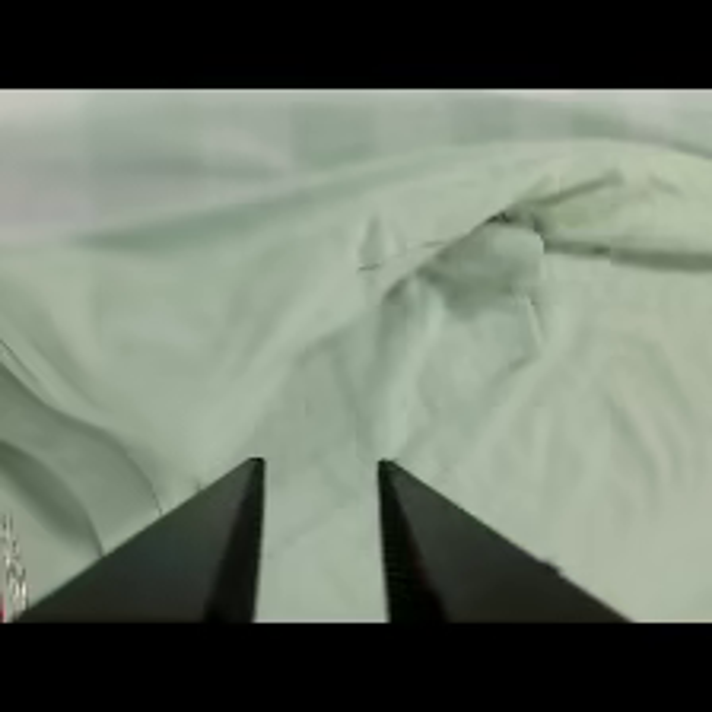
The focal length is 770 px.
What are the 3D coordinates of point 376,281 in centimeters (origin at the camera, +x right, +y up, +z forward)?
(1.9, 3.7, 32.6)

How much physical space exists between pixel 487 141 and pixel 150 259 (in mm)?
171

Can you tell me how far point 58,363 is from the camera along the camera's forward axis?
10.19 inches

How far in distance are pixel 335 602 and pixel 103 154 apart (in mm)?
202

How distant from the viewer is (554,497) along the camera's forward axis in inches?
15.58

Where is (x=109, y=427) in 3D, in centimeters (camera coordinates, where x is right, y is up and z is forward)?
(-7.8, -2.1, 26.9)

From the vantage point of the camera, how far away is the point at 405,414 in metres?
0.34

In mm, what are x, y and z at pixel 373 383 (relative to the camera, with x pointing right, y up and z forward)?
(18, -6, 329)

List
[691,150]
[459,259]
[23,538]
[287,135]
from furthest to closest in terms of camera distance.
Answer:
[691,150] → [459,259] → [287,135] → [23,538]

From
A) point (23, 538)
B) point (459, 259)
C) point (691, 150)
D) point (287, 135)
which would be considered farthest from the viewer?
point (691, 150)

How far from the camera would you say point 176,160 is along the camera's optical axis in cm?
27.6

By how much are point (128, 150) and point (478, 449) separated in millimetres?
206

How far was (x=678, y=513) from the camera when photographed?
1.488 feet

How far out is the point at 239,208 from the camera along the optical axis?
11.42 inches

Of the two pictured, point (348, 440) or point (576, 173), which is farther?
point (576, 173)

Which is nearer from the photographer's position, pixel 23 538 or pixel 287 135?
pixel 23 538

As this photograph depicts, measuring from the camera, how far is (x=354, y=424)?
1.067ft

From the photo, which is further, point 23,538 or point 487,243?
point 487,243

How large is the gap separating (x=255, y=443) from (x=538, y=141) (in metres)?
0.20

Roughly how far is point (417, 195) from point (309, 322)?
78 mm

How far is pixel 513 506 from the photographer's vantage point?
0.38 m

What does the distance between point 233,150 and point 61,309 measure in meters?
0.09

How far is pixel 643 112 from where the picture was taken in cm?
40.9
